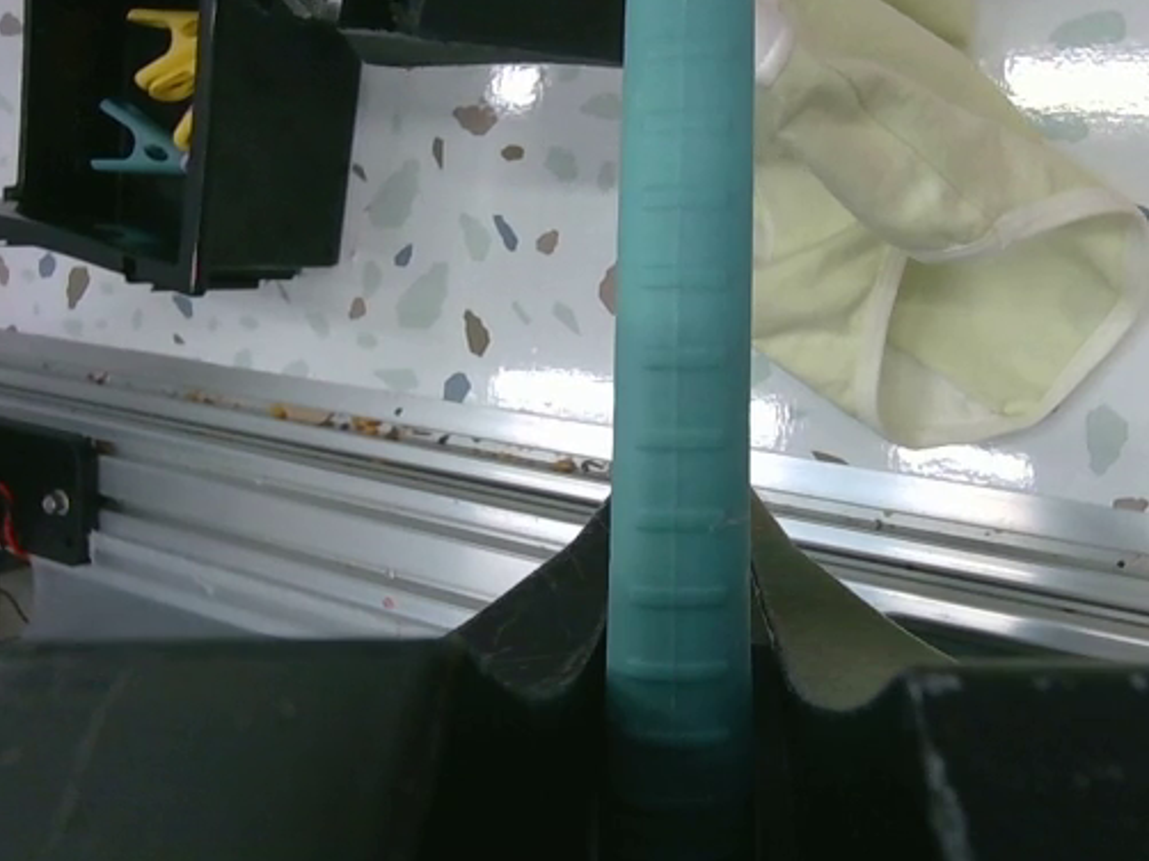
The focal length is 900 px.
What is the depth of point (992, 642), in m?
0.30
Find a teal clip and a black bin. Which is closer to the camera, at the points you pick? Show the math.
Teal clip: pixel (156, 159), depth: about 41.4 cm
Black bin: pixel (252, 209), depth: about 34.1 cm
Compare the depths: 34.1 < 41.4
Closer: black bin
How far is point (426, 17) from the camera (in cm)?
20.9
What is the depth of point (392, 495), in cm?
39.6
